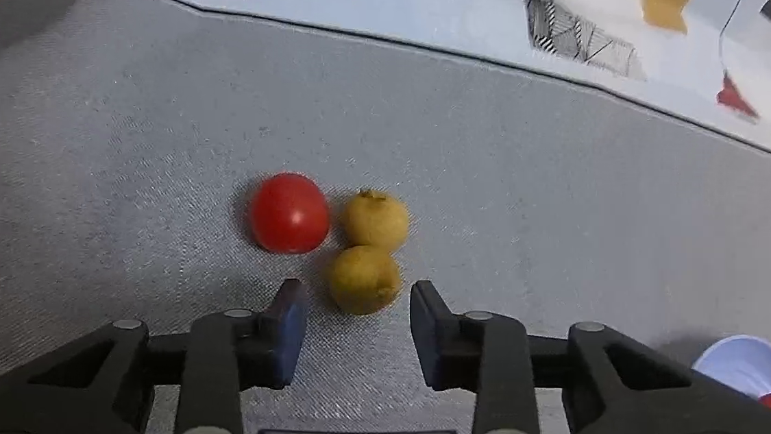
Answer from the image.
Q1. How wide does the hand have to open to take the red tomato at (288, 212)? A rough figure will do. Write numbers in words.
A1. Three centimetres

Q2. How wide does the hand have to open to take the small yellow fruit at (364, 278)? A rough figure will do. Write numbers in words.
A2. Three centimetres

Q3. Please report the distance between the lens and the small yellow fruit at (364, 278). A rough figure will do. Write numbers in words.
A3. Eighteen centimetres

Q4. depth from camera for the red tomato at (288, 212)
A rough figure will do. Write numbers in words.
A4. Nineteen centimetres

